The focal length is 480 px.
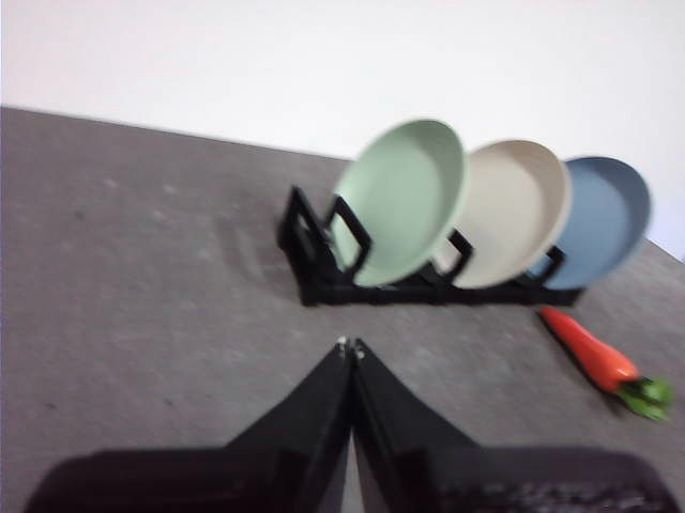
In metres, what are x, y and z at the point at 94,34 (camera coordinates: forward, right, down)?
(0.651, -0.341, -0.298)

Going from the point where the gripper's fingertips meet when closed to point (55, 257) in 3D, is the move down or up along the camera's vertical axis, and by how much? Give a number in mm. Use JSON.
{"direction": "up", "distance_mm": 27}

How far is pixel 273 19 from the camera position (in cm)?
71.9

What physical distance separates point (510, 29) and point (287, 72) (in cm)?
40.0

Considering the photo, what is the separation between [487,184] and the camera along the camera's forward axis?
623 mm

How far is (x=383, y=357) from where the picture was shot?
466 millimetres

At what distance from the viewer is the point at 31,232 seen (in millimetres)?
462

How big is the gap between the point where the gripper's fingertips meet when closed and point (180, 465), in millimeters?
80

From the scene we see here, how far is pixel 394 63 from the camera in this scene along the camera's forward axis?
32.54 inches

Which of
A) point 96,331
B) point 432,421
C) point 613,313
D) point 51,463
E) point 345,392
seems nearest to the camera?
point 432,421

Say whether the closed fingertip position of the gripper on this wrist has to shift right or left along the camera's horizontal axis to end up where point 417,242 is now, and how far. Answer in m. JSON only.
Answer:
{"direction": "right", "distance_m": 0.071}

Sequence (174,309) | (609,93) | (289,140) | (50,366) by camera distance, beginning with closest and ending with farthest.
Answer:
(50,366) < (174,309) < (289,140) < (609,93)

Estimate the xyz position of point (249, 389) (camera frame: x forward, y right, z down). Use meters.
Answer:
(0.386, -0.080, 0.105)

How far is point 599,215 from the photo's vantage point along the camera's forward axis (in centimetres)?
65.0

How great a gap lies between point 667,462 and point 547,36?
0.73 m

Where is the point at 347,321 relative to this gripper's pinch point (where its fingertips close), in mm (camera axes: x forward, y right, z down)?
(364, -3, 39)

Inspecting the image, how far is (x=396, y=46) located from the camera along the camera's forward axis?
31.85 inches

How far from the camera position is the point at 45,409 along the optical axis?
322mm

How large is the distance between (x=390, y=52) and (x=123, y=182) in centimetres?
47.7

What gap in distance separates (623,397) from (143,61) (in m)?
0.74

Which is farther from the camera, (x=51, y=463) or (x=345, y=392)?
(x=51, y=463)

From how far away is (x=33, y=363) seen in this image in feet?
1.14

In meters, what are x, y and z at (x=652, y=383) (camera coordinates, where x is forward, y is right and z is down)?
(0.494, 0.305, 0.128)

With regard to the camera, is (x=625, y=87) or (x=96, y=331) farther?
(x=625, y=87)

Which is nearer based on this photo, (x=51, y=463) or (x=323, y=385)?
(x=323, y=385)

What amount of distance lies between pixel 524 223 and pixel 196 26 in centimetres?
52.4

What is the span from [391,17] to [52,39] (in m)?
0.48
